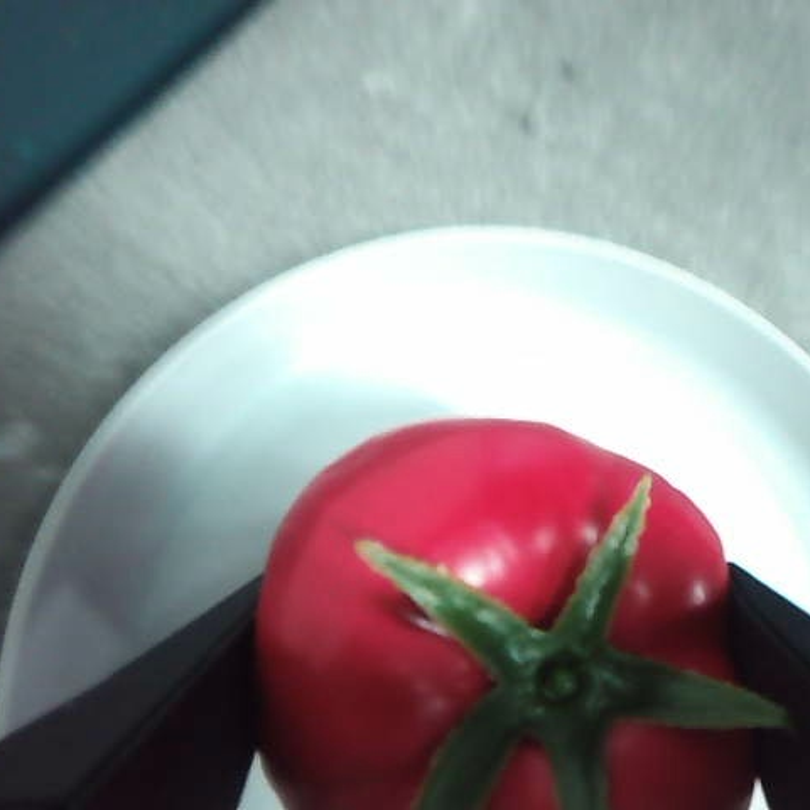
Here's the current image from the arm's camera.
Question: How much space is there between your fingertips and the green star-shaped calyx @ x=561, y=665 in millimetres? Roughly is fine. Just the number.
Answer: 30

